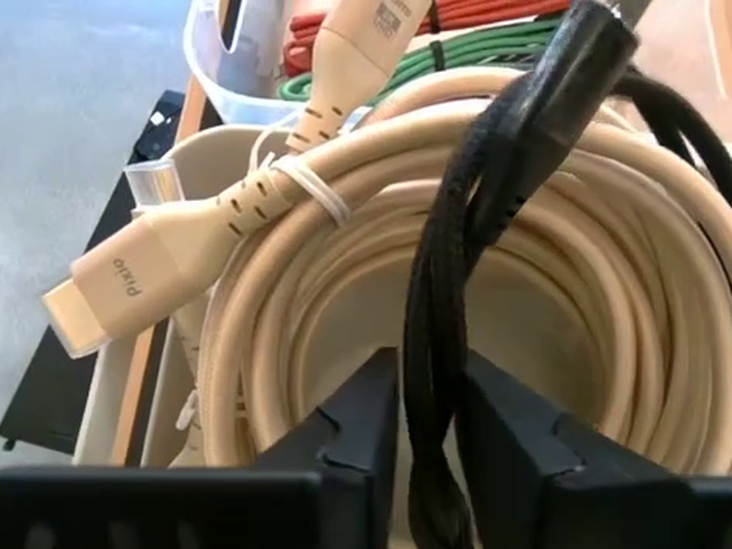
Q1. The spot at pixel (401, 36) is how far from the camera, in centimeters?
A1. Roughly 11.4 cm

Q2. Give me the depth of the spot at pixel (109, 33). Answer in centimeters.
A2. Roughly 132.0 cm

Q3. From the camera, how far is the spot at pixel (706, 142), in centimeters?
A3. Roughly 11.1 cm

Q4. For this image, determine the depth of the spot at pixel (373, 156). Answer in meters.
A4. Roughly 0.103 m

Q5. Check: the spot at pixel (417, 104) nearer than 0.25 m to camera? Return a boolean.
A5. True

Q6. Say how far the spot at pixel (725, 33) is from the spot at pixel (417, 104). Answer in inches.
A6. Roughly 10.1 in

